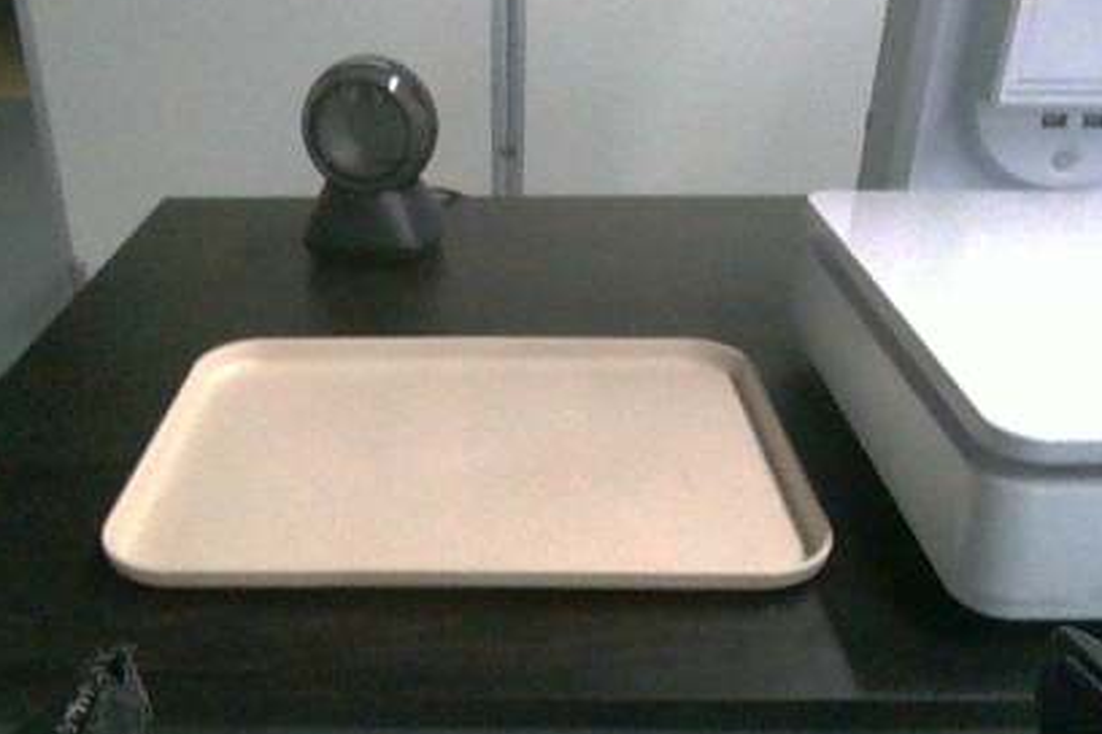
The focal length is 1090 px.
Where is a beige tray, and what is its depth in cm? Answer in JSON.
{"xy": [328, 460], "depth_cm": 52.3}
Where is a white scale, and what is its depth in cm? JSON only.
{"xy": [1041, 457], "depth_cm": 36.0}
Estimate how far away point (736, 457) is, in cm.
51.5
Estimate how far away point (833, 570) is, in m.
0.439
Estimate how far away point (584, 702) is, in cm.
38.3
